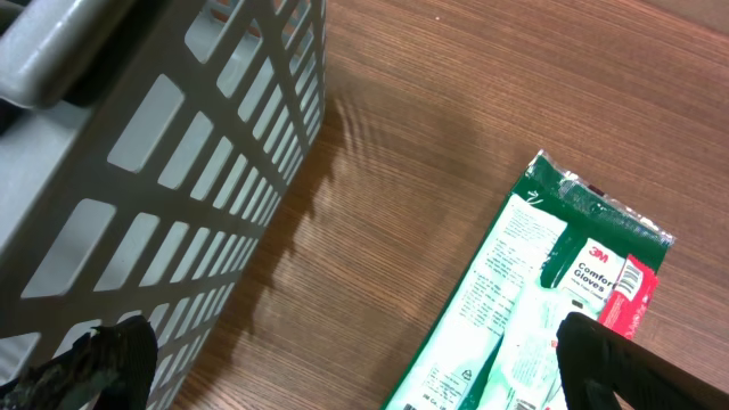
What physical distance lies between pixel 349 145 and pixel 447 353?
200 mm

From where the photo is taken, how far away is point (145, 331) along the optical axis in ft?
0.268

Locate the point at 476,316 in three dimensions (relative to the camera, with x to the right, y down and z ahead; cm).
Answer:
(9.1, 9.0, 30.4)

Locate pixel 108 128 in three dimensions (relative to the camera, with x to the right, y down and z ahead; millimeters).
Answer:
(-69, -21, 98)

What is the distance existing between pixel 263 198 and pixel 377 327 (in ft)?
0.476

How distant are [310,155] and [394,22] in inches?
6.36

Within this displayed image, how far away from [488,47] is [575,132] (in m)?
0.118

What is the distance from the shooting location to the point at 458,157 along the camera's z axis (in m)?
0.343

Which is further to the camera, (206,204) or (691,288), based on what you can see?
(691,288)

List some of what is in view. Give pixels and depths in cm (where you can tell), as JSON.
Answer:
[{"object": "glove pack", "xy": [535, 308], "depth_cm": 27.8}, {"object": "grey basket", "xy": [149, 171]}]

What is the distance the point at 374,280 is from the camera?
12.72 inches

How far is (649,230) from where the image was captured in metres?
0.322

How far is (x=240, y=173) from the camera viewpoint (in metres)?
0.209

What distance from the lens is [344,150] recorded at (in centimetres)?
34.5

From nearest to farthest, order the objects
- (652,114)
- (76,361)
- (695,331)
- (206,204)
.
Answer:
(76,361) → (206,204) → (695,331) → (652,114)

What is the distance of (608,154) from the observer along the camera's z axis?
0.342m

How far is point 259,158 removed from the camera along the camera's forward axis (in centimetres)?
22.4

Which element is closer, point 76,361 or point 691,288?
point 76,361
